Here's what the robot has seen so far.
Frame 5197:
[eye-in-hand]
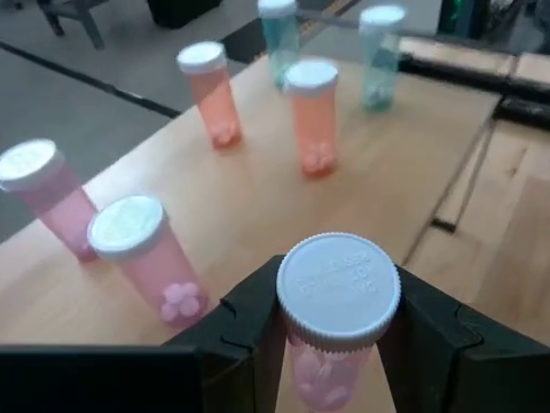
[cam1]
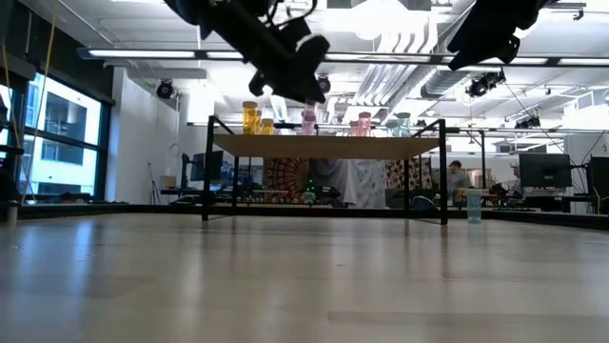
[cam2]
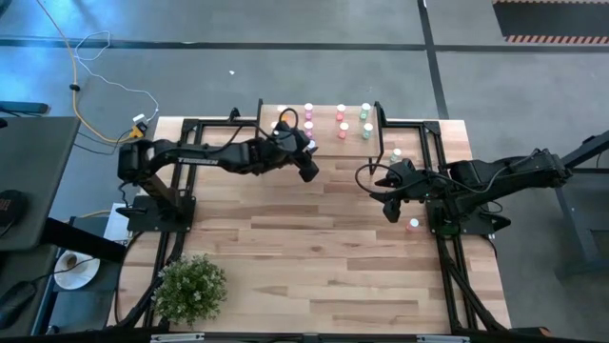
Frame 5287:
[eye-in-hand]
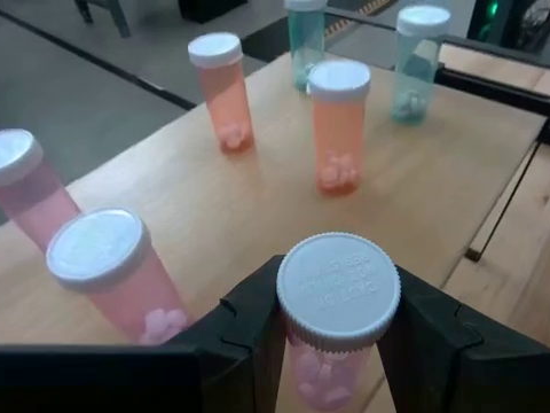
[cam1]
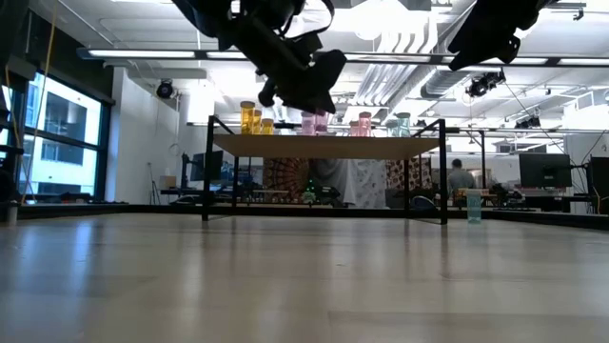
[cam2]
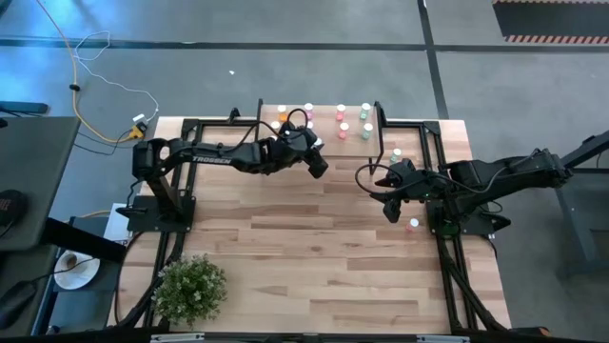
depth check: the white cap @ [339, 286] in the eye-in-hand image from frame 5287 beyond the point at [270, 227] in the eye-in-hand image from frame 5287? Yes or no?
no
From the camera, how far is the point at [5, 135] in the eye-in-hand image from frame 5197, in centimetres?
218.7 centimetres
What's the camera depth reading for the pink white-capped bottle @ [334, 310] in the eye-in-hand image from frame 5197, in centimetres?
7.5 centimetres
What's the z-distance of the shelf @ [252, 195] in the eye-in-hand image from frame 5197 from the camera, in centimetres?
21.6 centimetres
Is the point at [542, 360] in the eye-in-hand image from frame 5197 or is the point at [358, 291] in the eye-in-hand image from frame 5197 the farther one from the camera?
the point at [358, 291] in the eye-in-hand image from frame 5197
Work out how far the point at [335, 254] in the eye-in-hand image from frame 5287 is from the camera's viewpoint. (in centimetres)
8.5 centimetres
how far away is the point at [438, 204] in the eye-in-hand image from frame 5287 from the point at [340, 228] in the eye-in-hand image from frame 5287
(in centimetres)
5.0 centimetres
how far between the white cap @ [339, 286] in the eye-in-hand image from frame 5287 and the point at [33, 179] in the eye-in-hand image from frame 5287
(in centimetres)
13.1 centimetres
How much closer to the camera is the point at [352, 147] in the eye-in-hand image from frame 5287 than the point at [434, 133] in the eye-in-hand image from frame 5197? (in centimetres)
5.2 centimetres
